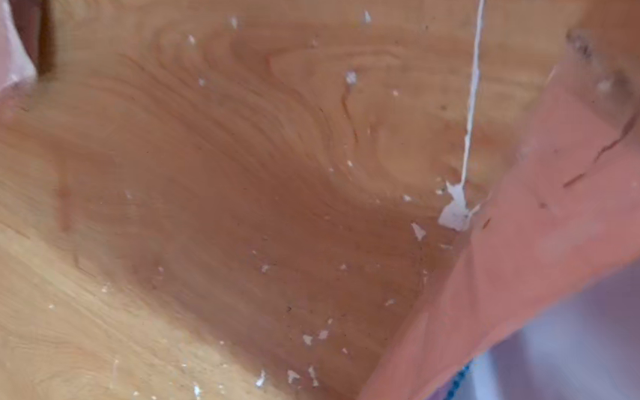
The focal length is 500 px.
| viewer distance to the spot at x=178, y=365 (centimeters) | 24 |
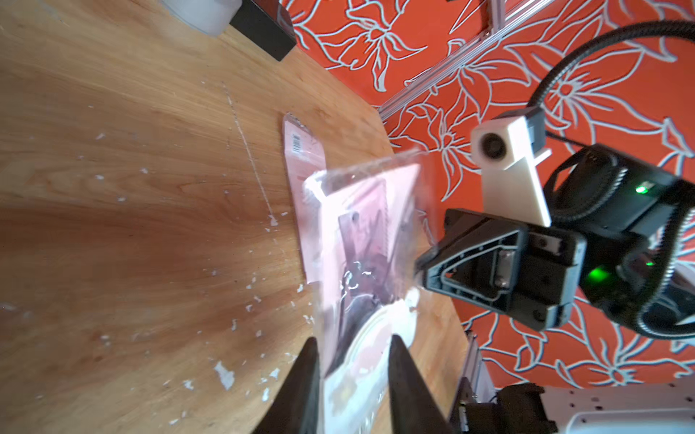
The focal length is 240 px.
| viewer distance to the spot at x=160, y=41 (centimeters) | 25 |
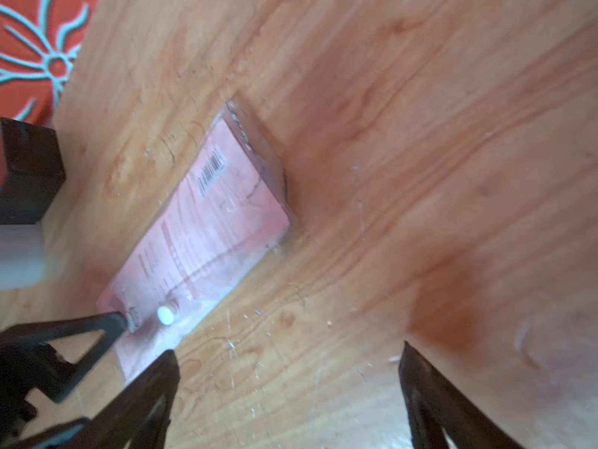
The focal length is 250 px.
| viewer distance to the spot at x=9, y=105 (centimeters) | 30 |
